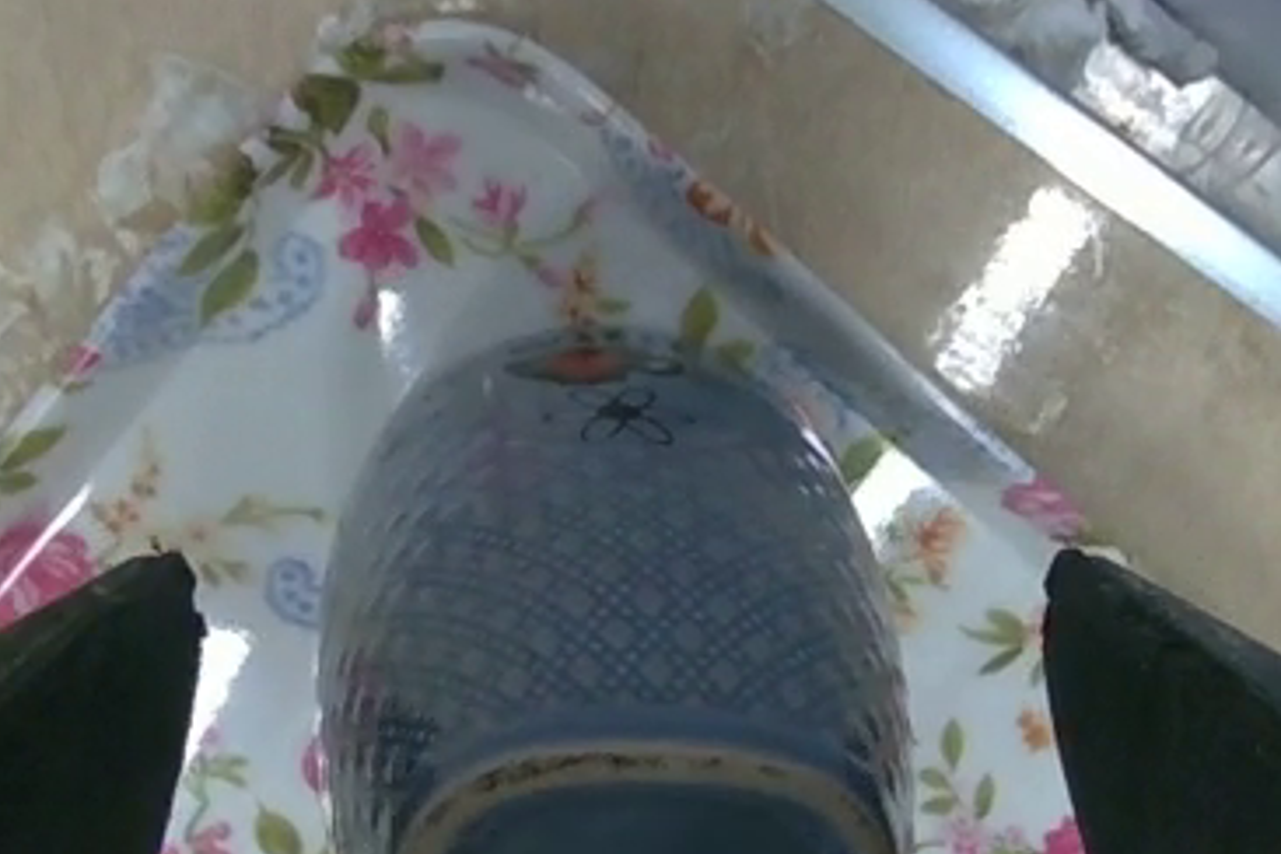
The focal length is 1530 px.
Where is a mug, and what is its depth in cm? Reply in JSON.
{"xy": [617, 715], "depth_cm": 12.0}
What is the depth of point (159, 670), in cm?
13.6
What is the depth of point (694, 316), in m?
0.198
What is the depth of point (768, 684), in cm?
12.4
